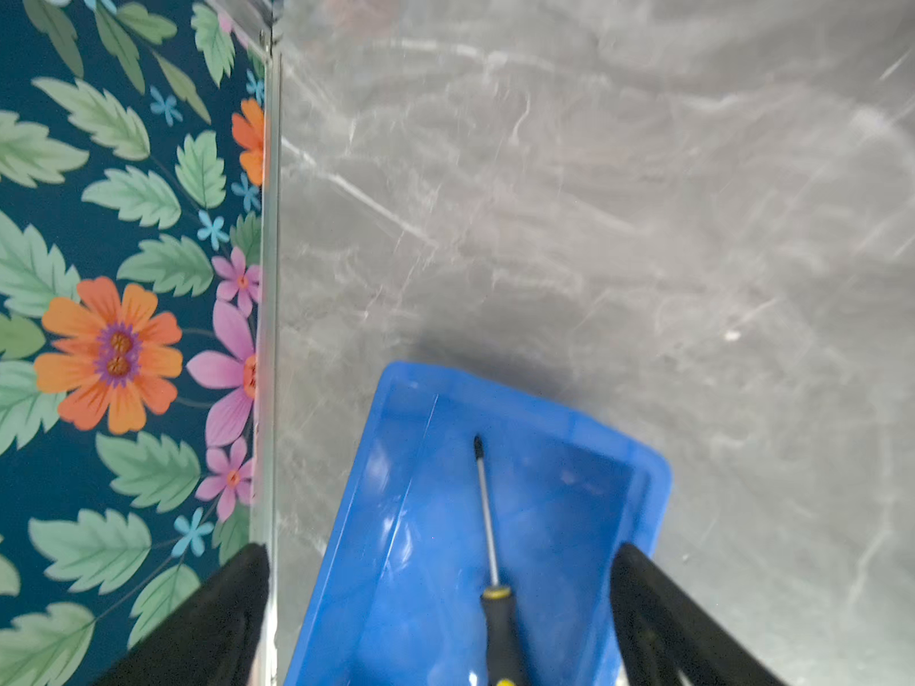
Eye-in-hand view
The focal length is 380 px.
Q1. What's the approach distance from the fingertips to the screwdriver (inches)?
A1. 2.1 inches

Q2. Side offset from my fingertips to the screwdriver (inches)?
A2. right: 1.3 inches

